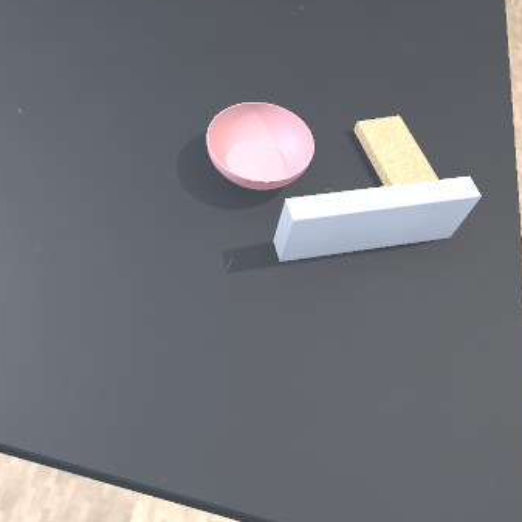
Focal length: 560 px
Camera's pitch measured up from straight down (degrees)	33°
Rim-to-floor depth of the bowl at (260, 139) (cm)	3 centimetres
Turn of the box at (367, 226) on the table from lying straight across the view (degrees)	14°
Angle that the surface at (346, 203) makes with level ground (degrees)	1°
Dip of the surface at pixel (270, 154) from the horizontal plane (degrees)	1°
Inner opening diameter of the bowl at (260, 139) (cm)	10 centimetres
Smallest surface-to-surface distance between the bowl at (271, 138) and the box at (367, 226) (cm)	4 centimetres
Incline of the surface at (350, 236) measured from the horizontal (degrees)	90°
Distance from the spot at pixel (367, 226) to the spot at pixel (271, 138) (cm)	15 centimetres
